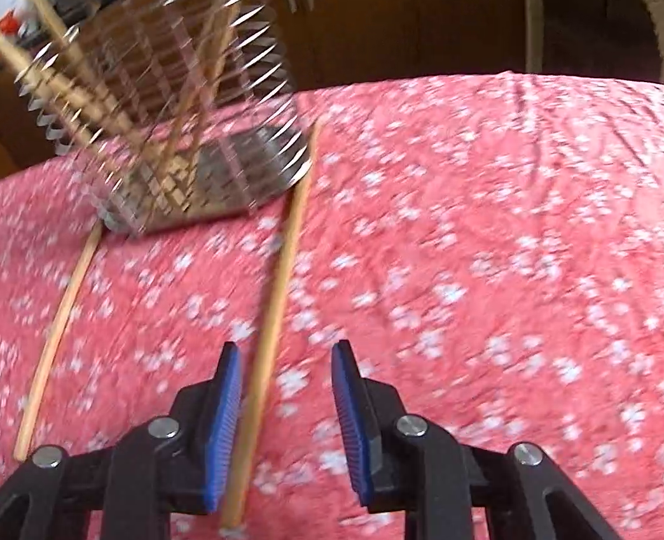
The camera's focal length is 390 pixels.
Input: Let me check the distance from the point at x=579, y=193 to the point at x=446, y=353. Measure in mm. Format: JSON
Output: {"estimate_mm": 134}
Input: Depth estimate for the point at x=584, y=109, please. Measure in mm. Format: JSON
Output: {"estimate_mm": 252}
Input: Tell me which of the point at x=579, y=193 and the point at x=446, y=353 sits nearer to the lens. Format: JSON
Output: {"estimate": "point at x=446, y=353"}
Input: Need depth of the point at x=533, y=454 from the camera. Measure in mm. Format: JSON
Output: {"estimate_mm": 69}
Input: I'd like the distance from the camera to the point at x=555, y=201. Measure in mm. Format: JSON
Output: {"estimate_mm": 194}
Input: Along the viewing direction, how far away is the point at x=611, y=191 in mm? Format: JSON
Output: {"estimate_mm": 192}
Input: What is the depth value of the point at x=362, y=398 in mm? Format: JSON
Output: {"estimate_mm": 91}
